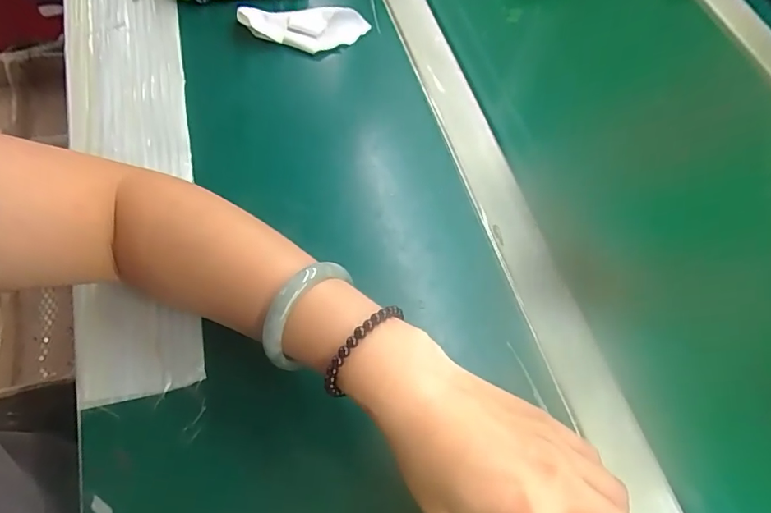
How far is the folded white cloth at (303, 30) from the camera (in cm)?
45.7
